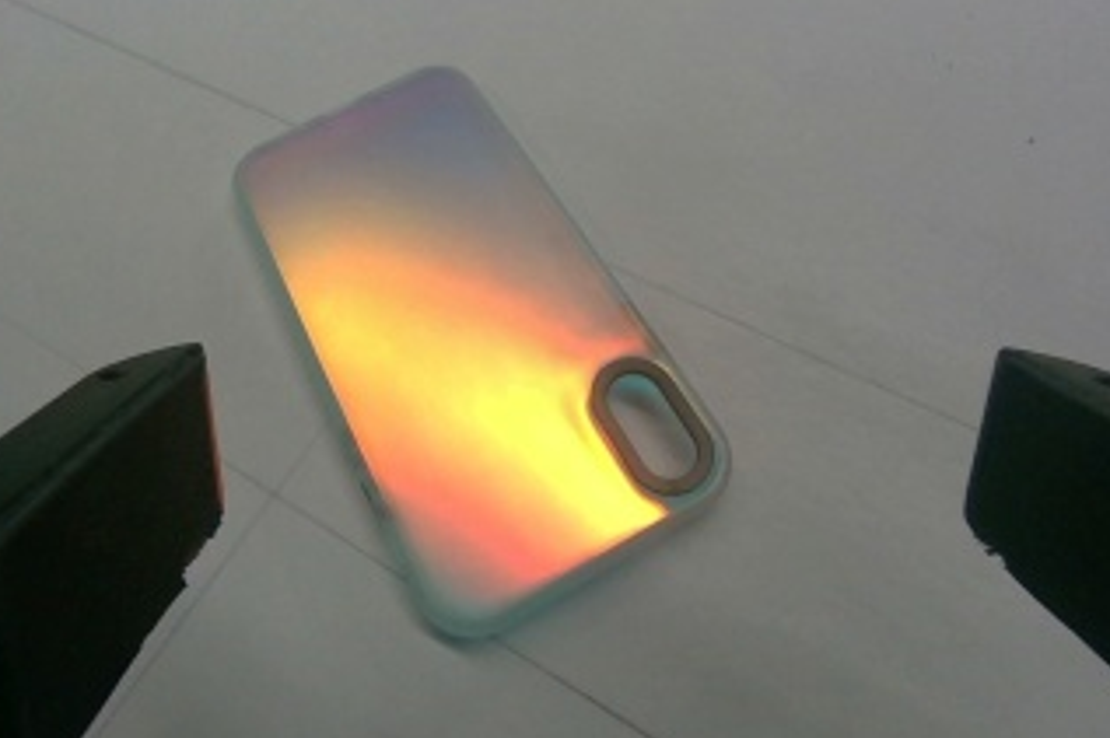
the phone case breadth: 3.1 in.
